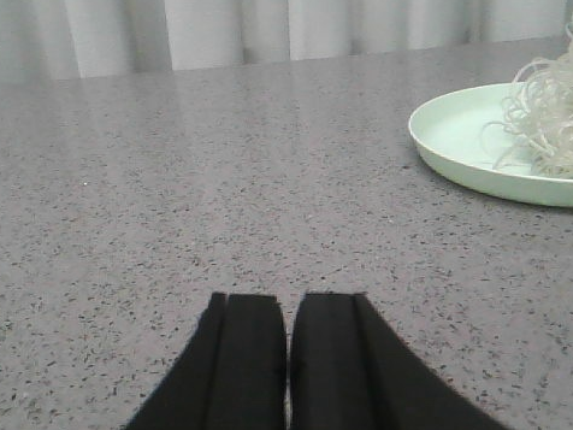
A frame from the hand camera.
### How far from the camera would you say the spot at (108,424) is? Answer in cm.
The camera is 20.4 cm from the spot at (108,424).

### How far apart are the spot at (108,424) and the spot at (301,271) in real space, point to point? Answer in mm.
Approximately 109 mm.

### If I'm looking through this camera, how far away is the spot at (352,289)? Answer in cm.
Its depth is about 26.2 cm.

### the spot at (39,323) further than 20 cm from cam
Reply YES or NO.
YES

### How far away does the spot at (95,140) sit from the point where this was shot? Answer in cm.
The depth is 47.7 cm.

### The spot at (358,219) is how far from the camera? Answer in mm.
Close to 319 mm.

